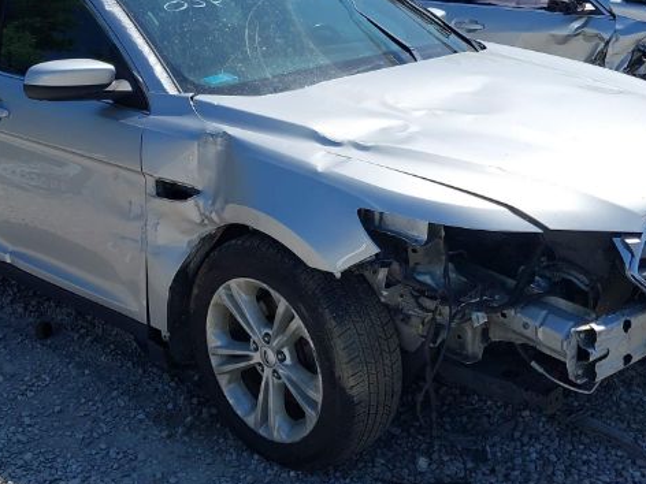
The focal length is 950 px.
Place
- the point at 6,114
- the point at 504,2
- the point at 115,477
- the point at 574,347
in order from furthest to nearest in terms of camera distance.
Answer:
the point at 504,2 > the point at 6,114 > the point at 115,477 > the point at 574,347

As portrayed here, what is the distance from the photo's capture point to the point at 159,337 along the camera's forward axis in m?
3.66

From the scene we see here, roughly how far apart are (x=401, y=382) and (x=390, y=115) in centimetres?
94

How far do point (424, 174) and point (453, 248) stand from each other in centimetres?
38

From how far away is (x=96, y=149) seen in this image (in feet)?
11.9

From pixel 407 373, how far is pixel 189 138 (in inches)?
44.2

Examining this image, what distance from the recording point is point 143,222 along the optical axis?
11.5ft

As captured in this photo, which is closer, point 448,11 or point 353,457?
point 353,457

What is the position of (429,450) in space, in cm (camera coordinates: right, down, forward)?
(38, 75, 348)

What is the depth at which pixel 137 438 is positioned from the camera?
12.0 ft

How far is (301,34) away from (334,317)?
1461 millimetres

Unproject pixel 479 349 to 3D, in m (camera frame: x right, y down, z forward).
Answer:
(0.50, 0.34, 3.09)

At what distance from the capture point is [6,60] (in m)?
4.18

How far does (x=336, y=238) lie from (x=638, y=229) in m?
0.92

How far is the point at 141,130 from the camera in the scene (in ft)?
11.4

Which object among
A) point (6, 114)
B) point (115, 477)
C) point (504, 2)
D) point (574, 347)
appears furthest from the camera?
point (504, 2)

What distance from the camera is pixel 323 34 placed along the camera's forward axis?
4.04m

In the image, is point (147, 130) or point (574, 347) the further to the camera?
point (147, 130)

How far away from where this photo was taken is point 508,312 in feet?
9.79

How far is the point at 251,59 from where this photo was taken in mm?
3724

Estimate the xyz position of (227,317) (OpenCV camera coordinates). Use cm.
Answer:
(-34, 27, 342)

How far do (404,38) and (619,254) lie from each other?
1751 mm

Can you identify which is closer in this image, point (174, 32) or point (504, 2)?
point (174, 32)
